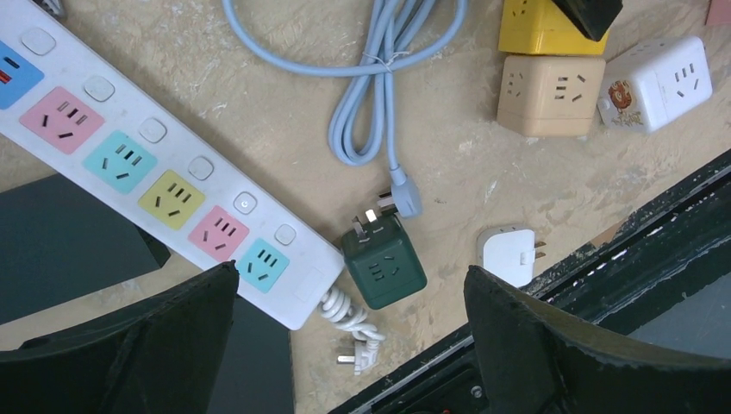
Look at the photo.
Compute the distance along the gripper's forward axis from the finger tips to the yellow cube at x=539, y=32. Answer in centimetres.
17.9
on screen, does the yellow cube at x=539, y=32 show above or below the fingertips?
Above
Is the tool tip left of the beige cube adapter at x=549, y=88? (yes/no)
Yes
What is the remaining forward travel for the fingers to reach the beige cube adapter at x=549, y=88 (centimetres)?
16.0
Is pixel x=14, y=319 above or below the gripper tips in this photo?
Below
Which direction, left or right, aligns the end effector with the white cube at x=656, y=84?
right
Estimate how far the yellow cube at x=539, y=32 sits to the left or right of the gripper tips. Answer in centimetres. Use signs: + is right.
12.4
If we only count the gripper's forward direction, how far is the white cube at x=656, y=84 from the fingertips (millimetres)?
180
